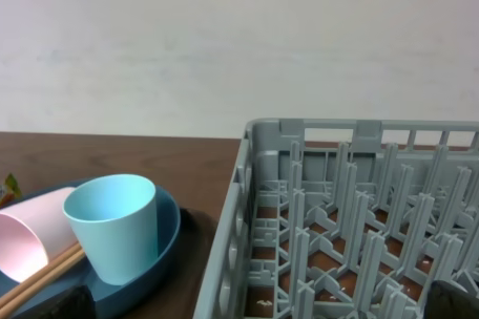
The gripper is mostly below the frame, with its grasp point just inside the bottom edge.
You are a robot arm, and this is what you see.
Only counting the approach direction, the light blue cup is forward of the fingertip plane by 205 mm.
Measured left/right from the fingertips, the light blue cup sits 132 mm left.
